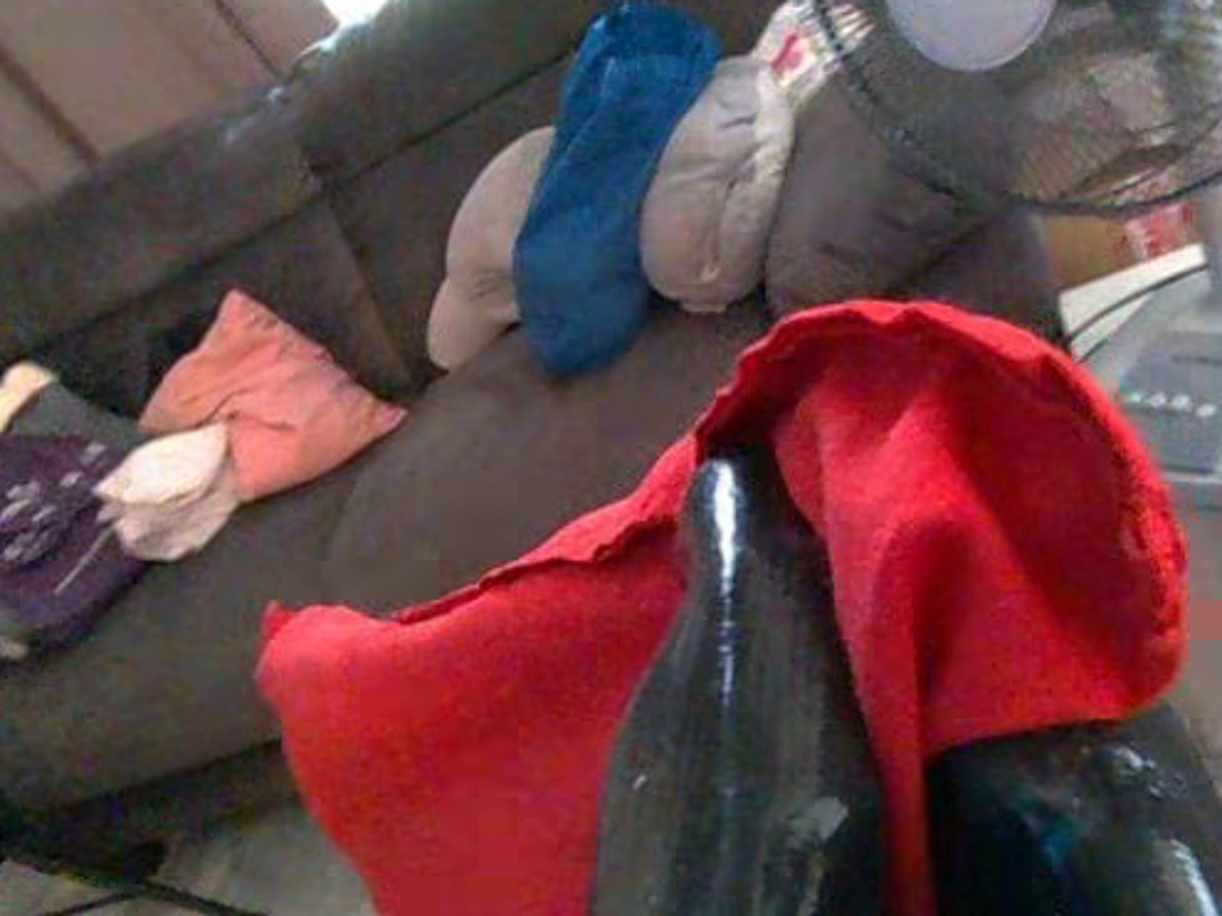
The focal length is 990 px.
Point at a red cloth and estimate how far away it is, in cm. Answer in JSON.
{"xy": [978, 490], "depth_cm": 6.4}
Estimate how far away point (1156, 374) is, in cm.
76.3
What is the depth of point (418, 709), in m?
0.124
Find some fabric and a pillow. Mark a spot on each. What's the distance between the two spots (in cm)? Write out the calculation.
Fabric: at (643, 65), depth: about 103.5 cm
Pillow: at (714, 193), depth: about 103.8 cm
Offset across the image: about 15.4 cm
Depth offset = 103.8 - 103.5 = 0.3 cm
Straight-line distance = sqrt(offset across the image^2 + depth offset^2) = sqrt(15.4^2 + 0.3^2) = 15.4 cm
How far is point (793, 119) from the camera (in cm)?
112.5
